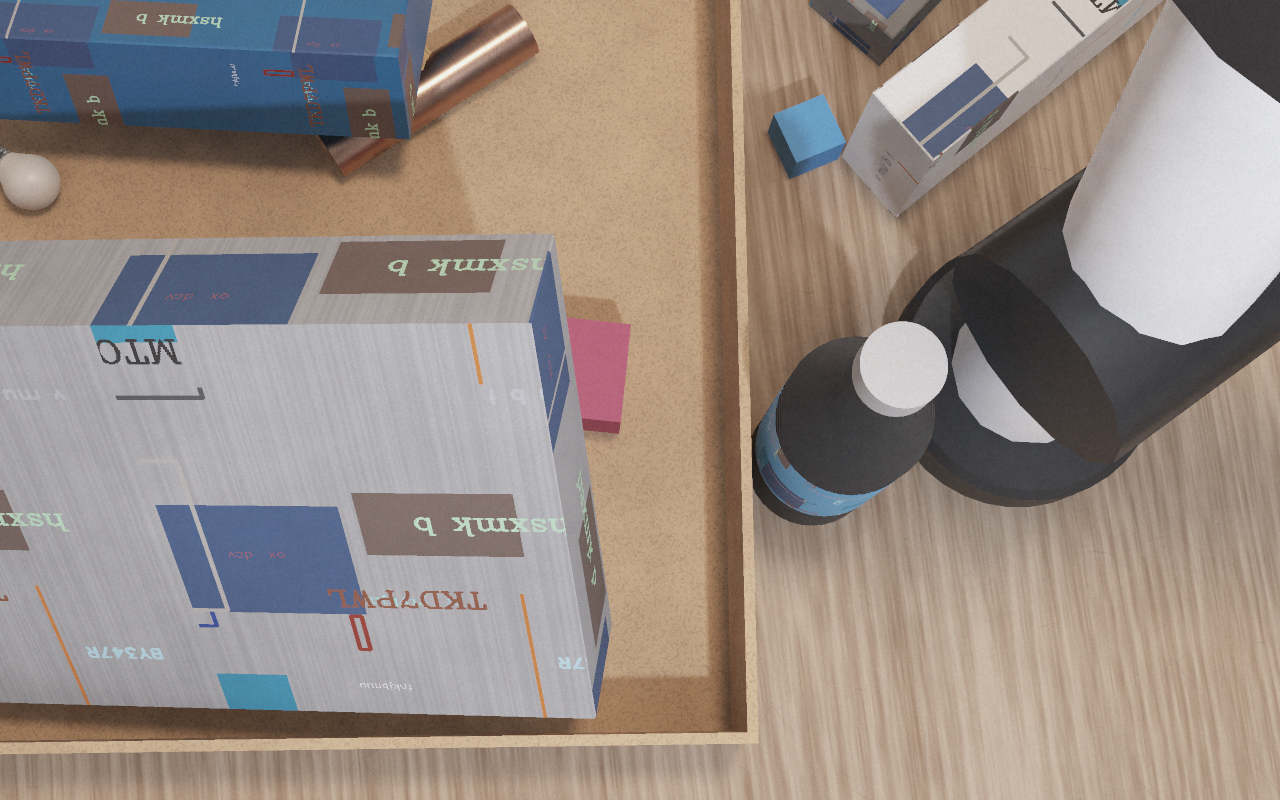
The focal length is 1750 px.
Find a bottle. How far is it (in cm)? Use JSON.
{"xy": [848, 423], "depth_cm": 63.9}
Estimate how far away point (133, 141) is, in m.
0.828
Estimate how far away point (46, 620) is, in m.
0.703
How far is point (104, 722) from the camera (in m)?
0.780
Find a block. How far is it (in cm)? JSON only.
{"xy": [806, 136], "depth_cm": 81.8}
